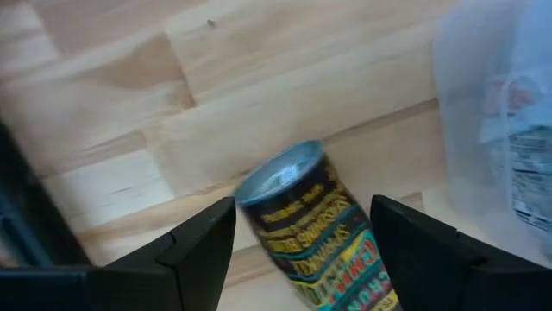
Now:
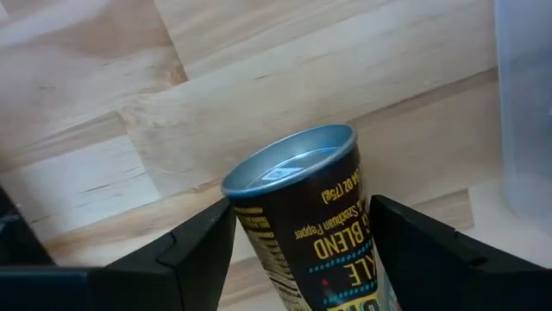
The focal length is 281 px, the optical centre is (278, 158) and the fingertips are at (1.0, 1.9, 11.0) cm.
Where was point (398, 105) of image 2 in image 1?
[363, 125]
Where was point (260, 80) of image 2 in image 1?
[253, 106]
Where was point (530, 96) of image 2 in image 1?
[465, 119]
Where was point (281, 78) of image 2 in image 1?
[271, 104]
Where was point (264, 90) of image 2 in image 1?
[257, 113]
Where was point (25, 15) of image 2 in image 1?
[74, 56]
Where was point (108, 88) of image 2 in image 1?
[133, 111]
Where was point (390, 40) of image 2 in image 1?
[356, 75]
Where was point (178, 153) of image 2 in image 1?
[188, 162]
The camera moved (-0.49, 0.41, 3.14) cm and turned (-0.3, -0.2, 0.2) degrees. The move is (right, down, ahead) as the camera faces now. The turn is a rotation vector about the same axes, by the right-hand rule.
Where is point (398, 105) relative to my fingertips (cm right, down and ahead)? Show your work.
In image 1: (363, 125)
Lens distortion: small
Without the rotation = (363, 125) rotated by (0.3, 0.2, -0.2) degrees = (364, 123)
Disparity in x = 364 - 398 = -34 px
Pixels from centre = 364 - 278 = 86 px
Depth = (focal length * move right - pixels from centre * move ahead) / disparity = (281 * (-0.49) - 86 * 3.14) / (-34) = (-137.69 - 270.04) / (-34) = -407.73 / (-34) = 12.0 cm
Right of the camera = (x - centre x) * depth / focal length = (398 - 278) * 12.0 / 281 = 5.1 cm
Down from the camera = (y - centre y) * depth / focal length = (105 - 158) * 12.0 / 281 = -2.3 cm
From the fingertips = (right, down, depth) - fingertips = (5.1, -2.3, 12.0) - (1.0, 1.9, 11.0) = (4.1, -4.2, 1.0) cm
Between the fingers? no
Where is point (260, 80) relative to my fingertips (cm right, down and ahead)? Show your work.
In image 1: (253, 106)
Lens distortion: small
Without the rotation = (253, 106) rotated by (0.3, 0.2, -0.2) degrees = (254, 105)
Disparity in y = 105 - 80 = 25 px
Pixels from centre = 105 - 158 = -53 px
Depth = (focal length * move down - pixels from centre * move ahead) / disparity = (281 * 0.41 - (-53) * 3.14) / 25 = (115.21 - (-166.42)) / 25 = 281.63 / 25 = 11.3 cm
Right of the camera = (x - centre x) * depth / focal length = (260 - 278) * 11.3 / 281 = -0.7 cm
Down from the camera = (y - centre y) * depth / focal length = (80 - 158) * 11.3 / 281 = -3.1 cm
From the fingertips = (right, down, depth) - fingertips = (-0.7, -3.1, 11.3) - (1.0, 1.9, 11.0) = (-1.7, -5.0, 0.3) cm
Between the fingers? no
